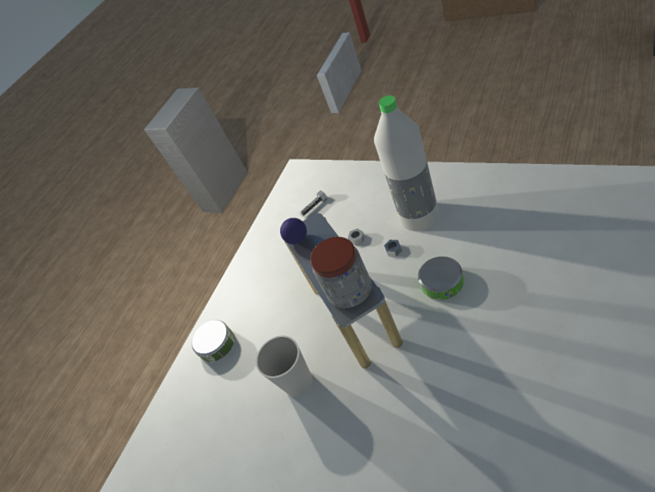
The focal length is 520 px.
- Please report the distance between the lens and the ball located at (x=293, y=230).
- 0.944 m or so.
- Give me the depth of the can located at (x=440, y=278).
- Somewhere near 0.996 m.
- What is the depth value of the nut located at (x=356, y=234)?
- Its depth is about 1.178 m.
- camera to the spot at (x=435, y=221) distance pls
- 1.134 m.
- Along the viewing direction, how far away is the jar located at (x=341, y=272)?
- The jar located at (x=341, y=272) sits about 0.782 m away.
